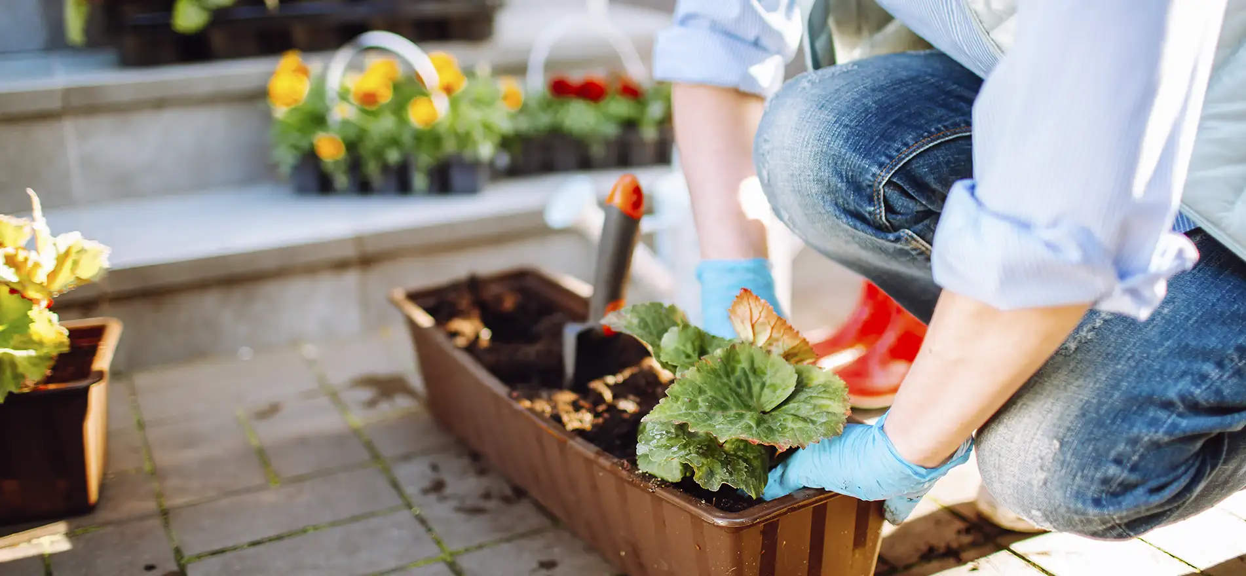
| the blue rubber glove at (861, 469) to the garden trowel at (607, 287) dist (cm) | 41 |
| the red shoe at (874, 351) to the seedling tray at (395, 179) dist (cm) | 78 |
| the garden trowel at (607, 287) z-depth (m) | 1.63 |
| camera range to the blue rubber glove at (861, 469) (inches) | 51 |
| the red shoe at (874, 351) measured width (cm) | 10 |
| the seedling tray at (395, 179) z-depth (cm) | 224 |
